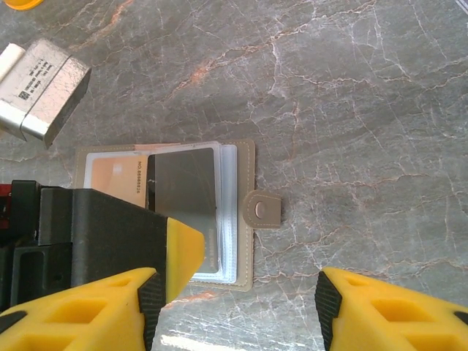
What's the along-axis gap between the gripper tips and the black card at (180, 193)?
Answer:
It's 4.4 in.
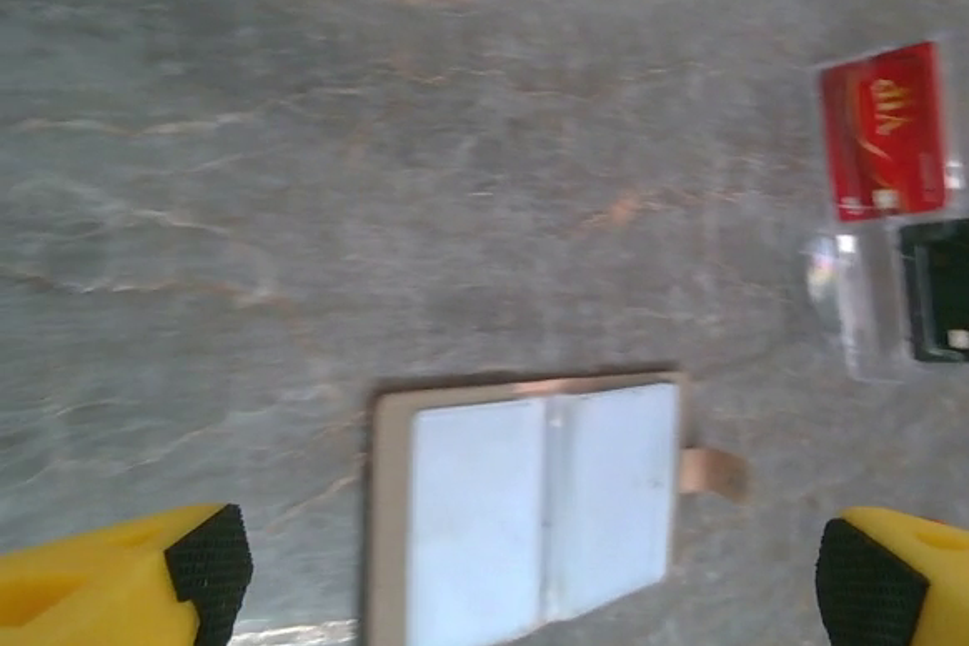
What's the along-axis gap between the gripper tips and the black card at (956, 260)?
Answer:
It's 11.2 in.
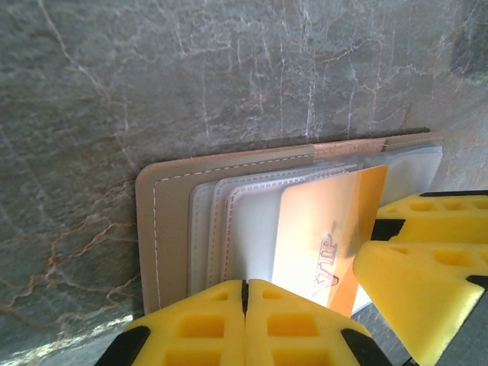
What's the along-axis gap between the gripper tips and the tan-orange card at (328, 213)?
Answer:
It's 1.0 in.
